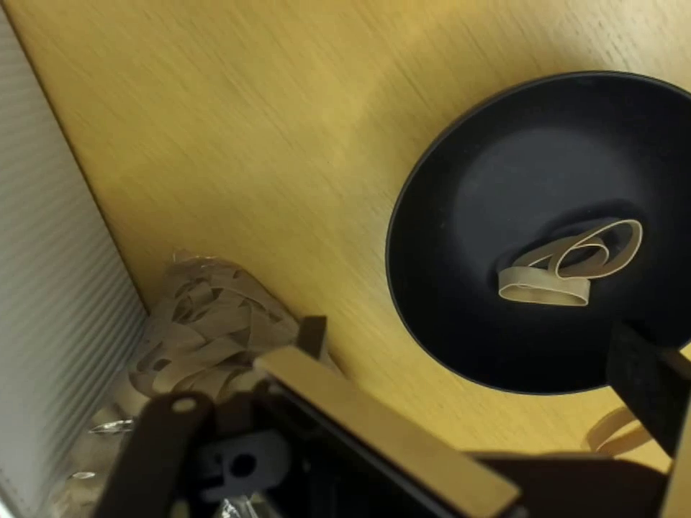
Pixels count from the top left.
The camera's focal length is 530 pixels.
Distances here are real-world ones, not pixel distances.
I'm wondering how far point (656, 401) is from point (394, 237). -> about 0.148 meters
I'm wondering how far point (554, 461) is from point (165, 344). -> about 0.231 meters
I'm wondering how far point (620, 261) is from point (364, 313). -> about 0.160 meters
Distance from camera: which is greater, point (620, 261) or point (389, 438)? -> point (620, 261)
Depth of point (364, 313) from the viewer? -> about 0.355 meters
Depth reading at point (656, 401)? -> about 0.133 meters
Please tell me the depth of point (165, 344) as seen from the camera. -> about 0.282 meters
